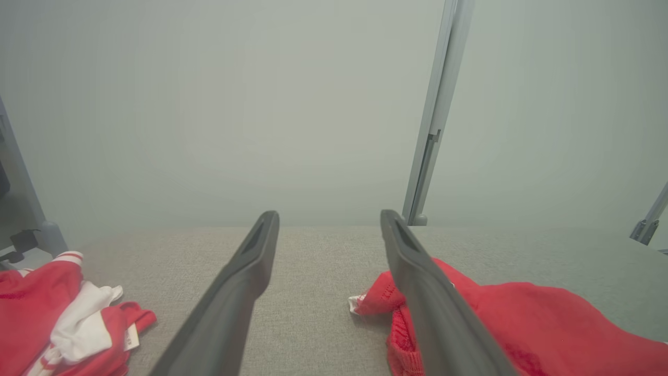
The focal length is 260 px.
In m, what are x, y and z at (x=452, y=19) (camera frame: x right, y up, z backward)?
(0.274, 0.417, -0.582)

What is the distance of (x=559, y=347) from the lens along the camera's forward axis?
204 millimetres

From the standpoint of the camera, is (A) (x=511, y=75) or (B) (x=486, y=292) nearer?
(B) (x=486, y=292)

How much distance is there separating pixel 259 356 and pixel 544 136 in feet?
3.01

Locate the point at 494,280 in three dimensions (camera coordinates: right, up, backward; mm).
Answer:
(212, -107, -334)

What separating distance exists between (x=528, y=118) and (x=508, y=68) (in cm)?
16.1

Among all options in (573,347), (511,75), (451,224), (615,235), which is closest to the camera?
(573,347)

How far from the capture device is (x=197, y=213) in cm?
67.5

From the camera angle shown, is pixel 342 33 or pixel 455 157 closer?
pixel 342 33

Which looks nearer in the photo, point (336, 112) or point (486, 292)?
point (486, 292)

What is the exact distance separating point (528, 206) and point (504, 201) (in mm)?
100

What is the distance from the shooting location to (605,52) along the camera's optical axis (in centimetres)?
64.5

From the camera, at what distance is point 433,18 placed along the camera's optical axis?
0.57 meters

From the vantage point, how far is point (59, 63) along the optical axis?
0.49 meters

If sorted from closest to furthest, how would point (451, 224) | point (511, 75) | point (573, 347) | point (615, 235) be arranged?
point (573, 347) < point (615, 235) < point (511, 75) < point (451, 224)

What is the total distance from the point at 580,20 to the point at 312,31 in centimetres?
67.4

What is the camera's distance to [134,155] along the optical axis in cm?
59.2

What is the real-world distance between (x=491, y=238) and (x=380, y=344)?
32.3cm

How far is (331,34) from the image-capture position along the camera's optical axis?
0.56m

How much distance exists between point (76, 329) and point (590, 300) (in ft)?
1.79

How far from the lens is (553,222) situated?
2.902 ft

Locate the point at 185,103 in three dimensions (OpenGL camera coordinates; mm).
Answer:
(-332, 212, -566)

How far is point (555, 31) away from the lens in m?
0.61
